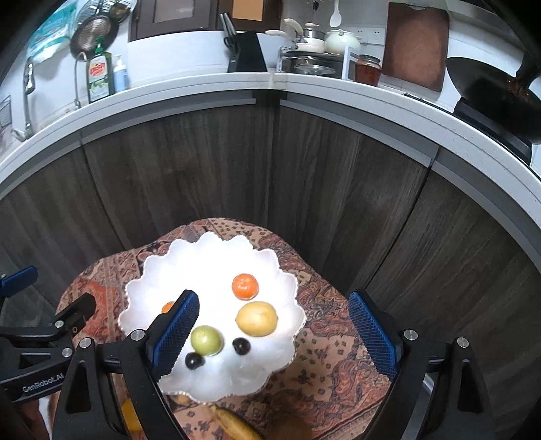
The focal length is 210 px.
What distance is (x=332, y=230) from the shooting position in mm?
418

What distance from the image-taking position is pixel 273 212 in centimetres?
62.3

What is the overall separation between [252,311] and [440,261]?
0.930 ft

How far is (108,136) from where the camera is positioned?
0.927ft

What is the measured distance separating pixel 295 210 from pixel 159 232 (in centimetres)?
35.9

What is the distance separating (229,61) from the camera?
2.329ft

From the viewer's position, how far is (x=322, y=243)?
46.0cm

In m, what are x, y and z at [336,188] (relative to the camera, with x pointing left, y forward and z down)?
(-0.116, 0.366, -0.082)

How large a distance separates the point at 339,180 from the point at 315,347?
0.940 ft

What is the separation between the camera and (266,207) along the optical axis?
650mm

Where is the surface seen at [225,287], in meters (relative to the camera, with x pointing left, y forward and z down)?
(0.088, 0.362, 0.099)

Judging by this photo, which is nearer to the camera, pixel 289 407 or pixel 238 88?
pixel 289 407

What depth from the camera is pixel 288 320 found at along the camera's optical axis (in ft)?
0.949

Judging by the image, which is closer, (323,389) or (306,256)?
(323,389)

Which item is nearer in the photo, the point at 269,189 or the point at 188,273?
the point at 188,273

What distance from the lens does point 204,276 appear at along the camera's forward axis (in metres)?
0.367

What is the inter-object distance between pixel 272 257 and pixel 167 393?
265mm

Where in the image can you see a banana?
[236,426]
